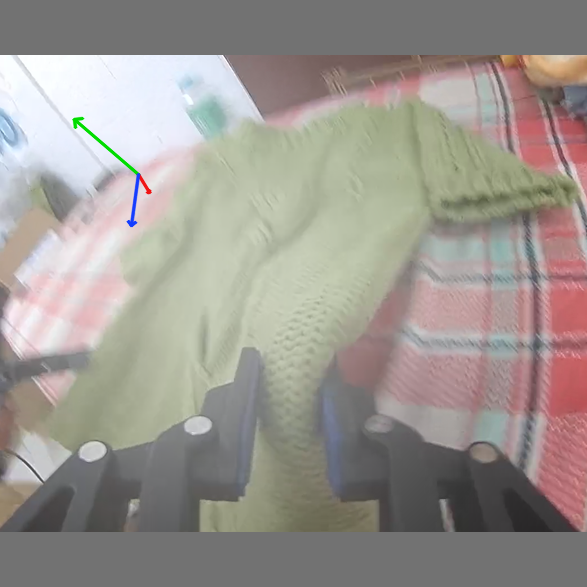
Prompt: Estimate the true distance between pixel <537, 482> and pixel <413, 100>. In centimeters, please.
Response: 31.8

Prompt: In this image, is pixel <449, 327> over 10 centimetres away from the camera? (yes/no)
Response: Yes.

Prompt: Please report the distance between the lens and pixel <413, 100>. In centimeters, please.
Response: 27.9

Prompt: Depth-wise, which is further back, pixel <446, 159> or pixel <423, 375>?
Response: pixel <446, 159>

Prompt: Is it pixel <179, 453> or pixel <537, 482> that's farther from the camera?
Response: pixel <537, 482>

